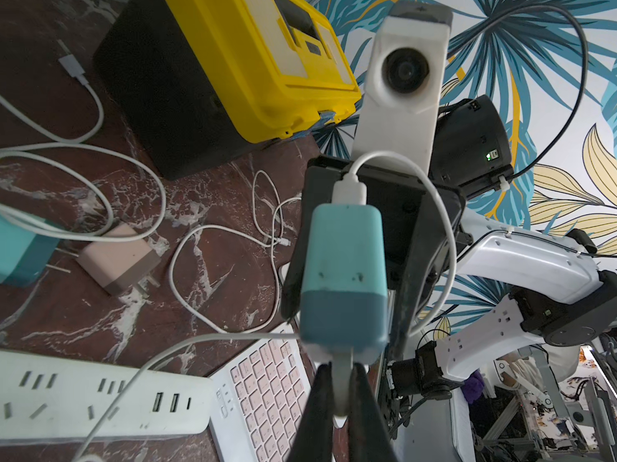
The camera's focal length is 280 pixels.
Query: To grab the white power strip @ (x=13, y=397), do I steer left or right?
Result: left
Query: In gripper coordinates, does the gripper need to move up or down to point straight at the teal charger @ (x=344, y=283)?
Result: up
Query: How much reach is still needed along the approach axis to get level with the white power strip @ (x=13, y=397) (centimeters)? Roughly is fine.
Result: about 4 cm
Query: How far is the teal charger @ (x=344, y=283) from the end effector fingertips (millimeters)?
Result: about 32 mm
